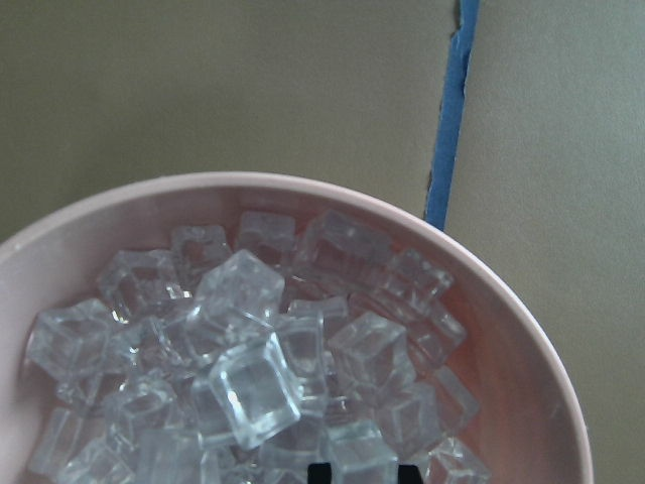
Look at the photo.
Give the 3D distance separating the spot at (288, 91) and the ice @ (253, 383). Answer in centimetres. Straight line: 12.7 centimetres.
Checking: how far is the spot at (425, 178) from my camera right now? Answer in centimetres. The spot at (425, 178) sits about 21.6 centimetres away.
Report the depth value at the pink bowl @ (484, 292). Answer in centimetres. 13.0 centimetres from the camera.
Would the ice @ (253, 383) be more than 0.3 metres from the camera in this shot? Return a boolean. False
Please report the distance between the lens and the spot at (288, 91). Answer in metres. The spot at (288, 91) sits about 0.208 metres away.
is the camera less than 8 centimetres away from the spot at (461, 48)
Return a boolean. False
